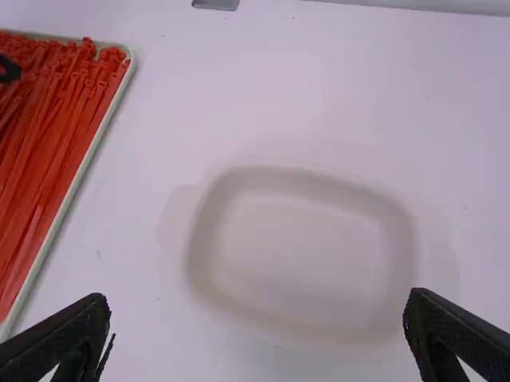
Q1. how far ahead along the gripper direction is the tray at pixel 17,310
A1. 13.7 centimeters

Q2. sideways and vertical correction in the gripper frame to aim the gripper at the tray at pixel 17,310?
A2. 22.0 centimeters left, 14.6 centimeters down

